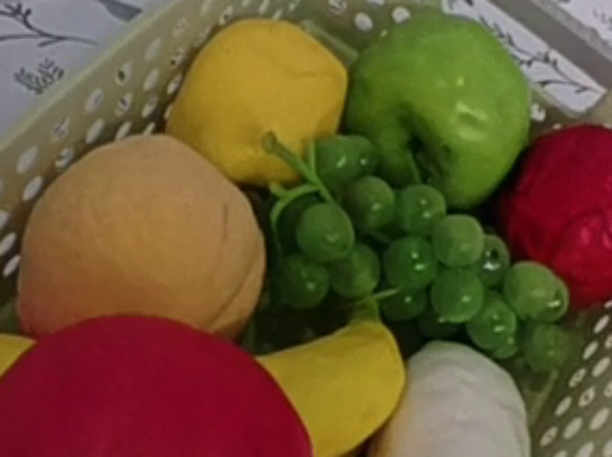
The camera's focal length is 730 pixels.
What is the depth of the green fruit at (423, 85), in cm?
27.7
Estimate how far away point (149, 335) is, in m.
0.143
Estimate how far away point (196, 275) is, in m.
0.203
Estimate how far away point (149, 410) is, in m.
0.128
